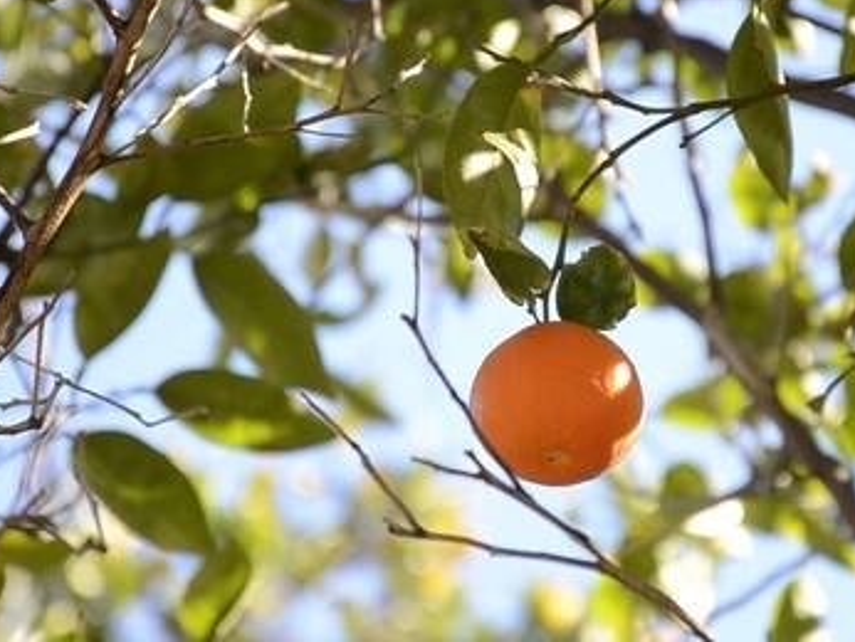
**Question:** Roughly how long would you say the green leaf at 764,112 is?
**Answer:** about 7.2 centimetres

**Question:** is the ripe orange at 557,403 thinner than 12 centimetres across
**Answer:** yes

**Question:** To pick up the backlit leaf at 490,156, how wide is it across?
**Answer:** about 3.2 centimetres

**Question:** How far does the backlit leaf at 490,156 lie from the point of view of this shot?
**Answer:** about 106.5 centimetres

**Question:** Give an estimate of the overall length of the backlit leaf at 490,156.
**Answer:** about 7.0 centimetres

